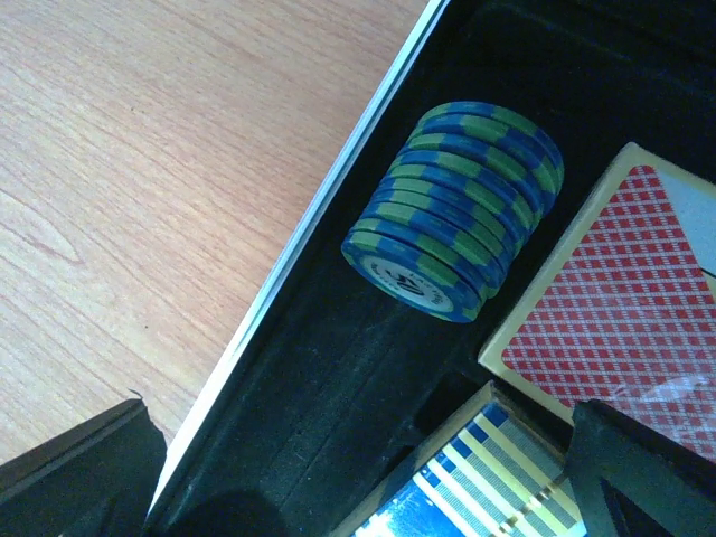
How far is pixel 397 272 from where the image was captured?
109 millimetres

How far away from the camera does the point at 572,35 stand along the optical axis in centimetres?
10.1

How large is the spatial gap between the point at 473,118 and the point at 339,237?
0.047 m

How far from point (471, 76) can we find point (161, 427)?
161 millimetres

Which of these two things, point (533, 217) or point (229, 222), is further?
point (229, 222)

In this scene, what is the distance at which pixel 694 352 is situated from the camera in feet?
0.321

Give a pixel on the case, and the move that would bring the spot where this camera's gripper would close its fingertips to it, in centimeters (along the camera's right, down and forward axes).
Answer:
(336, 380), offset (-0.8, 0.1, 3.9)

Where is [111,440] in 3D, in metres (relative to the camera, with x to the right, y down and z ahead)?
(-0.045, 0.031, 0.079)

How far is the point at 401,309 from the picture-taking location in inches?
5.17

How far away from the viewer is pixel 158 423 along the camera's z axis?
0.546ft

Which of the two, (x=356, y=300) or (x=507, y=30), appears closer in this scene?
(x=507, y=30)

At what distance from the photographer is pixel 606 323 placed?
4.05 inches

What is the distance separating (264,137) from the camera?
0.154m

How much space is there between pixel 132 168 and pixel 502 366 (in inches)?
5.98

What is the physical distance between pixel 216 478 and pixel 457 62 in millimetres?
142

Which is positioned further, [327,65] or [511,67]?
[327,65]

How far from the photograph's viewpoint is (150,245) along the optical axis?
167 millimetres

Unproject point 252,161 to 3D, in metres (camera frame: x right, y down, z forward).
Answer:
(-0.038, -0.038, 0.156)
